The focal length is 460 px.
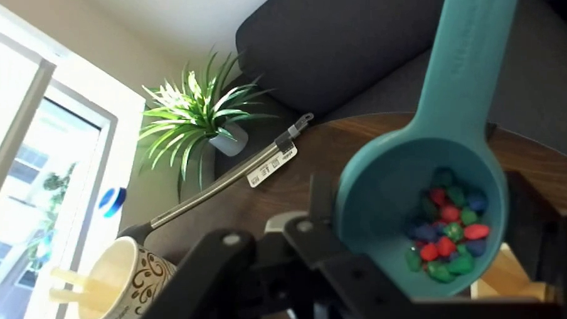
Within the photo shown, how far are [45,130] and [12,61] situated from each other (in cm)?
24.2

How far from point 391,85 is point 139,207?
929 millimetres

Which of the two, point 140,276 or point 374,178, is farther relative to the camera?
point 140,276

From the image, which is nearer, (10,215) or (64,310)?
(64,310)

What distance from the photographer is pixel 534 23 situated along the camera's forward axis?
1298mm

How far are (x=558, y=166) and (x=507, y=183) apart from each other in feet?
0.758

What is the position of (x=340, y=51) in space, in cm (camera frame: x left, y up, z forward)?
(-20.2, 38.2, 160.7)

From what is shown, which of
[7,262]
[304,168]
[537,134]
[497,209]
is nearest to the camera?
[497,209]

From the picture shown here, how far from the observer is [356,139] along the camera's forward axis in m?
0.509

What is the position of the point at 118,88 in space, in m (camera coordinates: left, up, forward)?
(0.593, 0.261, 1.740)

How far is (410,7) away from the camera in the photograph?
4.876 feet

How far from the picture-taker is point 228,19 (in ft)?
6.412

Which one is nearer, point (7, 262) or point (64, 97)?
point (7, 262)

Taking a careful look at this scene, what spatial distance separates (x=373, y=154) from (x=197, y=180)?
134.3cm

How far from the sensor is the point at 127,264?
19.40 inches

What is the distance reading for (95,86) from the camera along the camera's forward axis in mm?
1732

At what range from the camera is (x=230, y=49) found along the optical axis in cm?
202.6

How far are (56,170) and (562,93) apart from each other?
1513mm

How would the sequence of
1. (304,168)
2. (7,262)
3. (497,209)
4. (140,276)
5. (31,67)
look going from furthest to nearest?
(31,67)
(7,262)
(304,168)
(140,276)
(497,209)

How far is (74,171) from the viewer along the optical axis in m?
1.601

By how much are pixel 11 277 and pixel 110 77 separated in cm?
73.4

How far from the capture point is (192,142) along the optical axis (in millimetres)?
1454

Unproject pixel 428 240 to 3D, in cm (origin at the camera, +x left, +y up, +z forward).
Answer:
(-5.1, -2.9, 16.0)
